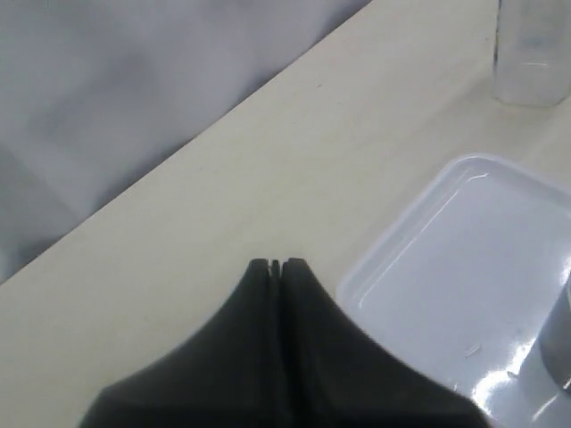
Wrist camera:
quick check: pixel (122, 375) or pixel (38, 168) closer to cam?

Pixel (122, 375).

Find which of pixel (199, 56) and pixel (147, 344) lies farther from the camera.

Pixel (199, 56).

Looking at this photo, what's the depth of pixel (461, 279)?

Roughly 0.322 meters.

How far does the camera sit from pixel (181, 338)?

Roughly 0.358 meters.

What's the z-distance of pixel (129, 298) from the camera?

Roughly 0.395 meters.

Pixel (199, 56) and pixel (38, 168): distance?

Roughly 0.187 meters.

